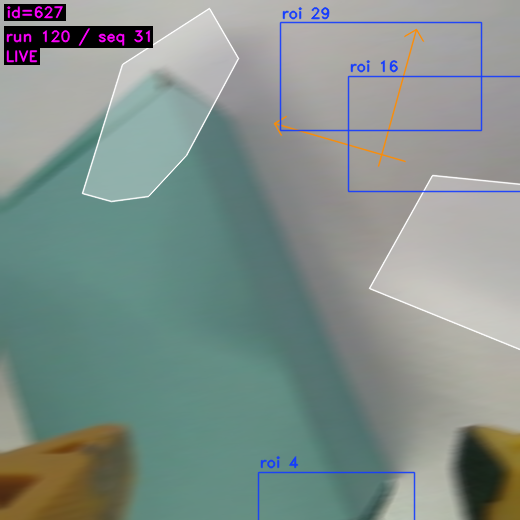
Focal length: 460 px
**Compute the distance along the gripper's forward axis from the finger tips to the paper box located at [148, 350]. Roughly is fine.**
About 5 cm

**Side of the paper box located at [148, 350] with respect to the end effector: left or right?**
Left

